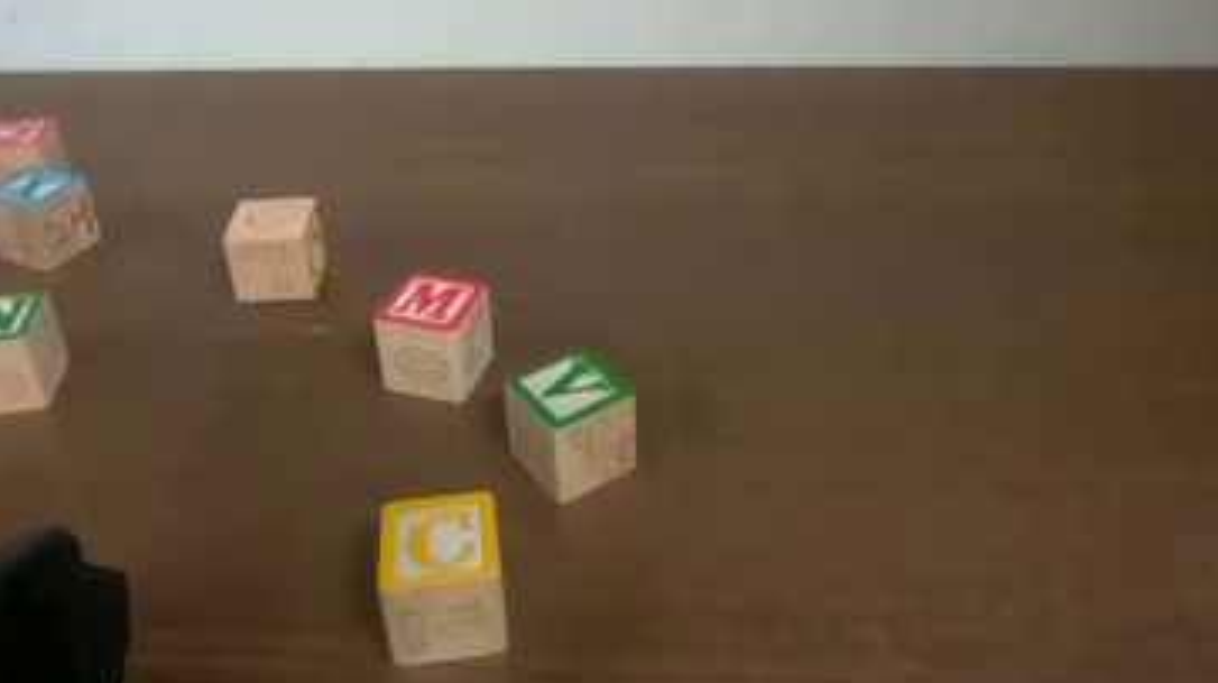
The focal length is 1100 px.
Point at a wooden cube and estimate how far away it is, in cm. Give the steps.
Pixel: (445, 617)
Edges: (431, 500), (449, 657)
Apparent size = sqrt((449 - 431)**2 + (657 - 500)**2) = 158 px
Physical size ~ 4.0 cm
Distance = focal length * physical size / apparent size = 1100 * 4.0 / 158 = 27.8 cm
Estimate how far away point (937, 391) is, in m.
0.38
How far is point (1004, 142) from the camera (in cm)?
54.7
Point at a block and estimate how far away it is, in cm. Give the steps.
Pixel: (428, 321)
Edges: (432, 277), (432, 398)
Apparent size = 398 - 277 = 121 px
Physical size ~ 4.2 cm
Distance = focal length * physical size / apparent size = 1100 * 4.2 / 121 = 38.2 cm
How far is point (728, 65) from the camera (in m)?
0.63
